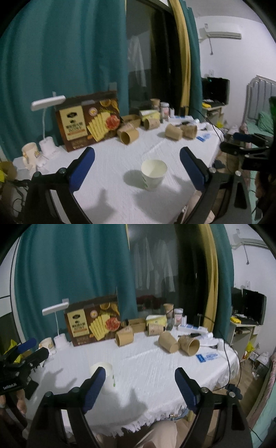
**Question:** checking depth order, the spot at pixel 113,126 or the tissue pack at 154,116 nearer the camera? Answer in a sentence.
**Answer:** The nearer one is the spot at pixel 113,126.

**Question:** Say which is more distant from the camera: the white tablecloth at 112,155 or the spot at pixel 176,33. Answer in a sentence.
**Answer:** The spot at pixel 176,33 is deeper.

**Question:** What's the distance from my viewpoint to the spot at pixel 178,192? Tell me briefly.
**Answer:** Depth: 238 mm.

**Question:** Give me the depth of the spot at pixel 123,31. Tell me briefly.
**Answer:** 474 mm or so.

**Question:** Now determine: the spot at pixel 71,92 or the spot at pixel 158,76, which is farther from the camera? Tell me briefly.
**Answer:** The spot at pixel 158,76.

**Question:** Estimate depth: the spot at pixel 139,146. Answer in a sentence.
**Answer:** It's roughly 495 mm from the lens.

